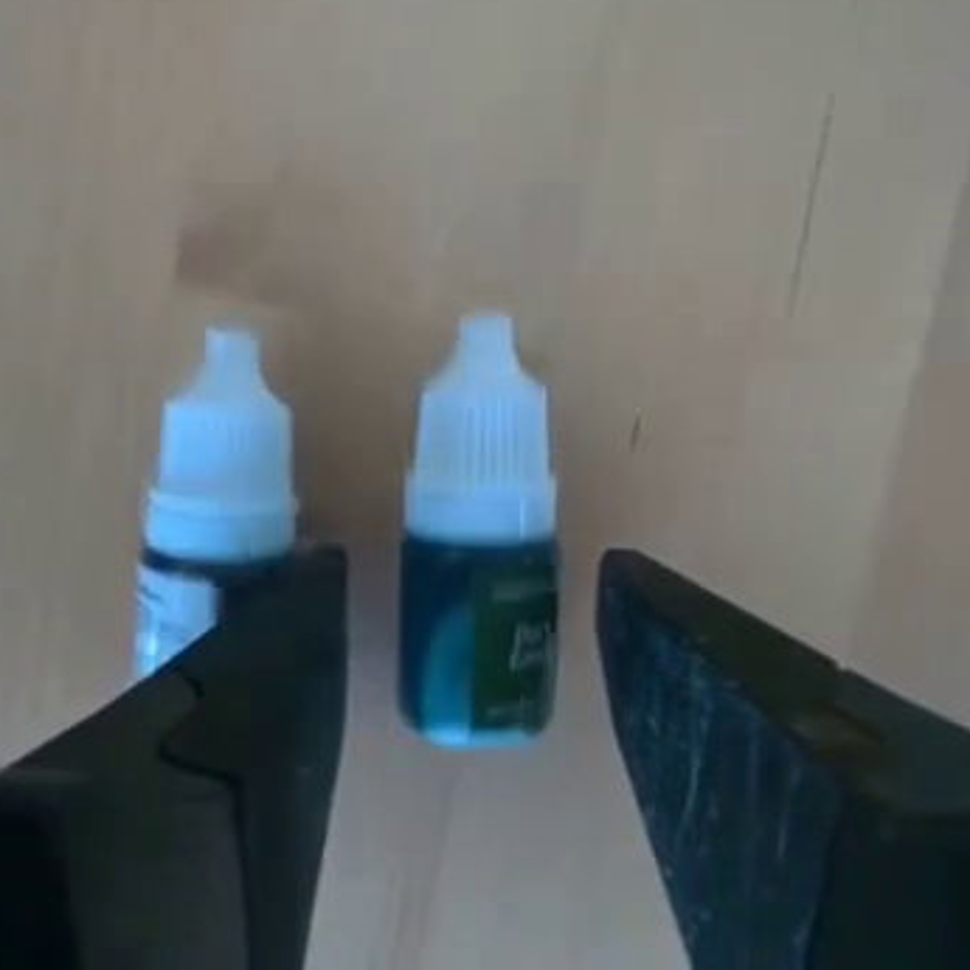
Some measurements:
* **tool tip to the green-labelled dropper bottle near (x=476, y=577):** 0.011 m
